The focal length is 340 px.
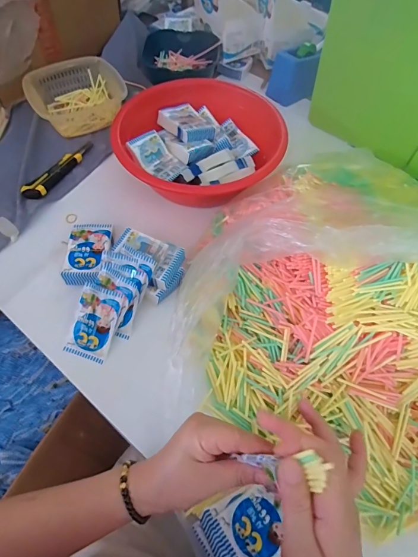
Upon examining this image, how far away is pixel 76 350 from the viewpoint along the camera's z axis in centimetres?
49.3

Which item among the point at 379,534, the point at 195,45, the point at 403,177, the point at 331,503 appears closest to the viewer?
the point at 331,503

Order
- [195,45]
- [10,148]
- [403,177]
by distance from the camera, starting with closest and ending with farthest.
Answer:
[403,177]
[10,148]
[195,45]

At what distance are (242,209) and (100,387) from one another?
1.116 feet

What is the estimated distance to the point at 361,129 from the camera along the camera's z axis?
691mm

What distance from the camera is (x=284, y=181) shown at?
22.45 inches

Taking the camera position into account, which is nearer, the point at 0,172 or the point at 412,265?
the point at 412,265

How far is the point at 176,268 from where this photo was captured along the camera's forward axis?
52.6 centimetres

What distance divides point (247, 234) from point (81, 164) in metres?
0.43

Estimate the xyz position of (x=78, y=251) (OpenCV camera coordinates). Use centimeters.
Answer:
(-21.3, -4.4, 55.5)

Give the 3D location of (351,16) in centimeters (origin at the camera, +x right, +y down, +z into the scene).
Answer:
(24.3, -44.7, 58.4)

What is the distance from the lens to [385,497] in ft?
1.32

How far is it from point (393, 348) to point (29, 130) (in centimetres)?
79.3

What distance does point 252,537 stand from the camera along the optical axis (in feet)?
1.21

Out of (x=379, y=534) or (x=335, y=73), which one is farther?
(x=335, y=73)

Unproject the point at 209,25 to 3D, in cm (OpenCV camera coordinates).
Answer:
(0.2, -61.4, 82.8)

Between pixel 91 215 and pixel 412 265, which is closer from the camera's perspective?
pixel 412 265

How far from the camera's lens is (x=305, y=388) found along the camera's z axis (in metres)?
0.44

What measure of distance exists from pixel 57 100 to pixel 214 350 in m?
0.69

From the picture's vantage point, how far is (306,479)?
25.6 cm

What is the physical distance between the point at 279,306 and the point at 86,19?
32.41 inches

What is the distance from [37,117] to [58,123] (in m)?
0.05

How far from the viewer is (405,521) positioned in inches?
15.35
